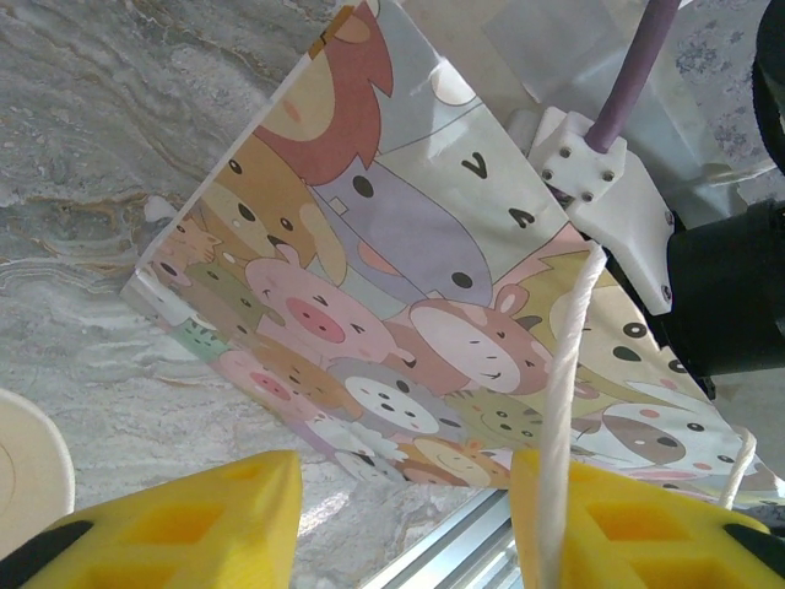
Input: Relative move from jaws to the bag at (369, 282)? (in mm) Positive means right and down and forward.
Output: [-12, -6, 77]
